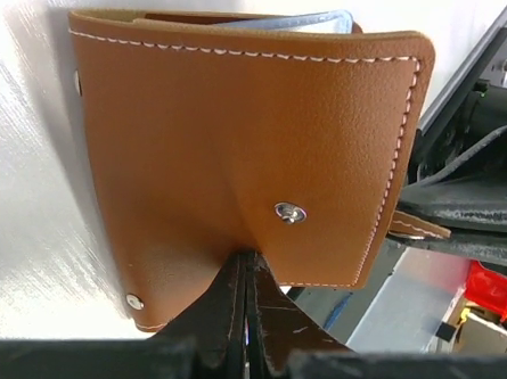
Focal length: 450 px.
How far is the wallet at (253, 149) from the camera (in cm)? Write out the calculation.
Actual size ~ 8.2 cm
Endpoints: (92, 173), (416, 126)
Size in pixels = sqrt((416 - 92)**2 + (173 - 126)**2) = 327 px
Depth = focal length * actual size / size in pixels = 450 * 8.2 / 327 = 11.3 cm
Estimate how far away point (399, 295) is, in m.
0.451
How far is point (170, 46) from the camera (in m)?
0.093
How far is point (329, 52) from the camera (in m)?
0.091
